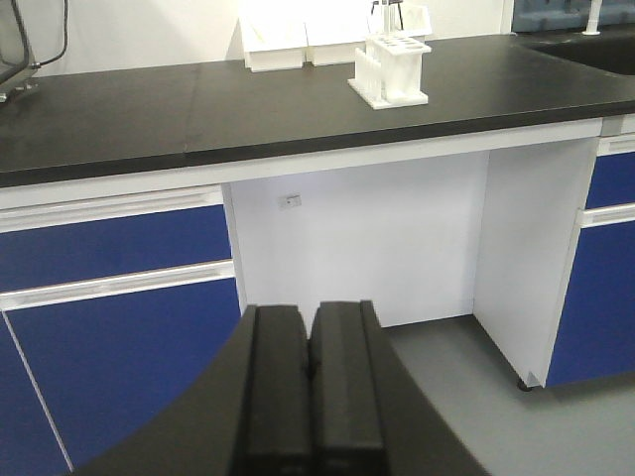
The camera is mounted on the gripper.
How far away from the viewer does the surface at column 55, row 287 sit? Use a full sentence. The depth of the surface at column 55, row 287 is 83.2 cm.
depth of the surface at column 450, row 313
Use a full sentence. The z-distance from the camera to the surface at column 450, row 313 is 148.7 cm.
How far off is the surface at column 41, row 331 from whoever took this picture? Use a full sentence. The surface at column 41, row 331 sits 86.4 cm from the camera.
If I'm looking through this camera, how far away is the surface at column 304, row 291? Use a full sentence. The surface at column 304, row 291 lies at roughly 136.1 cm from the camera.
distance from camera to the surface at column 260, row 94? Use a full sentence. Relative to the camera, the surface at column 260, row 94 sits at a depth of 102.5 cm.
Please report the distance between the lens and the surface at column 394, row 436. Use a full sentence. The distance between the lens and the surface at column 394, row 436 is 7.2 cm.
